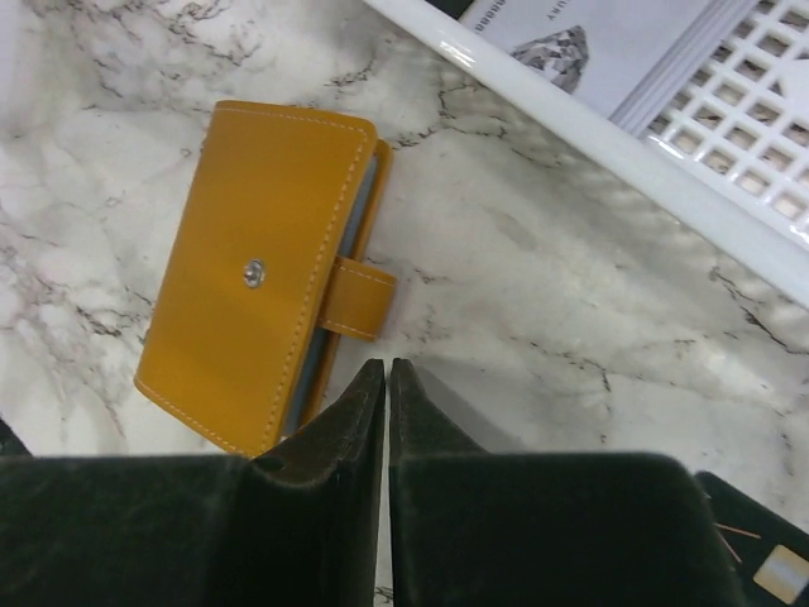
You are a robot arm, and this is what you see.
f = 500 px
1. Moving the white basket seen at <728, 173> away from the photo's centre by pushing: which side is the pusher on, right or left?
Left.
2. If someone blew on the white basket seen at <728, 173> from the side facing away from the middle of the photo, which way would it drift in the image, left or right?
Left.
